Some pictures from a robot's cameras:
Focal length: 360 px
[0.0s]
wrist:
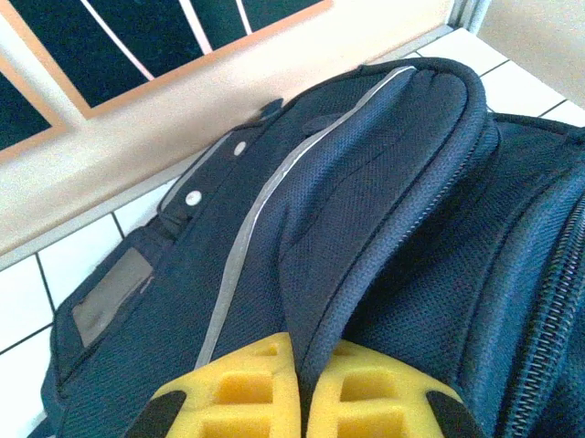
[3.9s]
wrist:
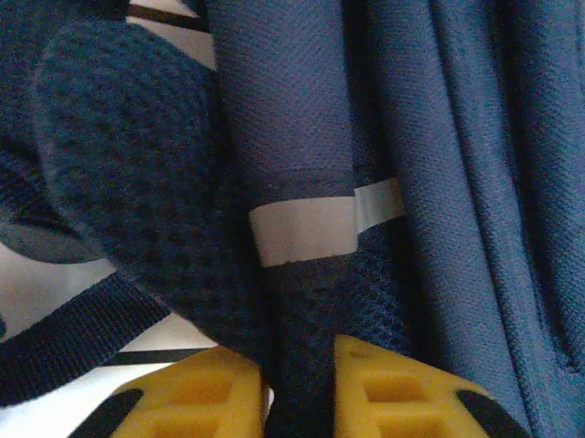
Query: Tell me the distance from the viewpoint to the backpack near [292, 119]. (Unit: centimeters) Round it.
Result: Around 7 cm
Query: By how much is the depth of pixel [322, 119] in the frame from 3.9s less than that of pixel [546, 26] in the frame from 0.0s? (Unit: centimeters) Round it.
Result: 44 cm
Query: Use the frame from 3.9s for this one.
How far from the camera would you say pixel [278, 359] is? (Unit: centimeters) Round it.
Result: Around 7 cm
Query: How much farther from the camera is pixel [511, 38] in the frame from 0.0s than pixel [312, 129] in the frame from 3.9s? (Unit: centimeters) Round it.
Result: 48 cm
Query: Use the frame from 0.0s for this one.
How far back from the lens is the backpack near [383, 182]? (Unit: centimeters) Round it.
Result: Around 9 cm
